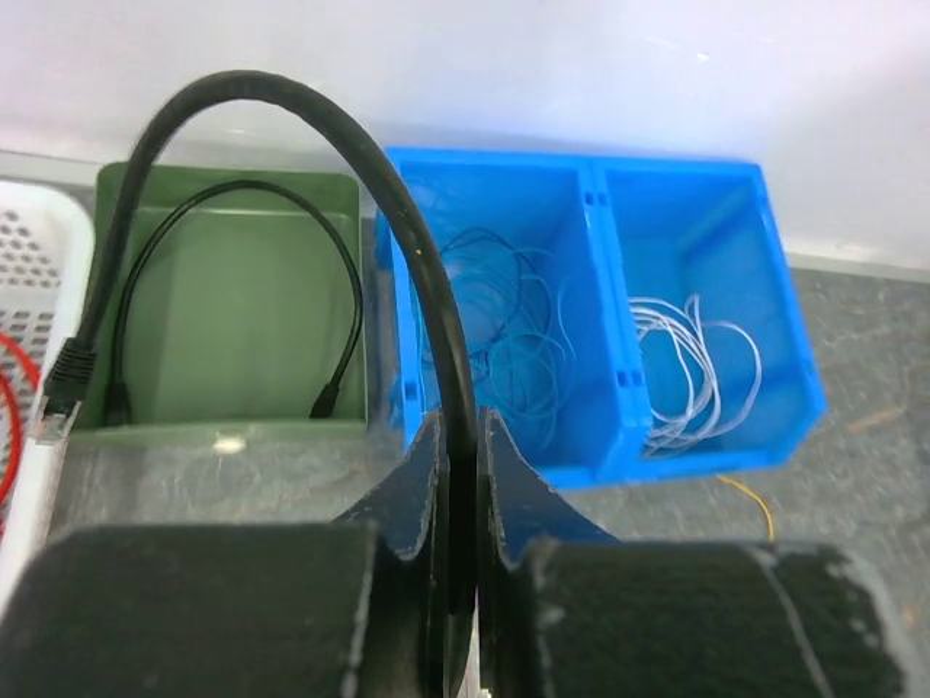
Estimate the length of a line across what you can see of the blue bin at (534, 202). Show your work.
True size ≈ 24.7 cm
Edge pixels: (486, 152), (607, 480)
Apparent size = √((607 − 486)² + (480 − 152)²) = 350 px
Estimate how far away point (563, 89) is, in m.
0.39
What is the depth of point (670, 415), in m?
0.49
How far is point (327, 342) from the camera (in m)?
0.45
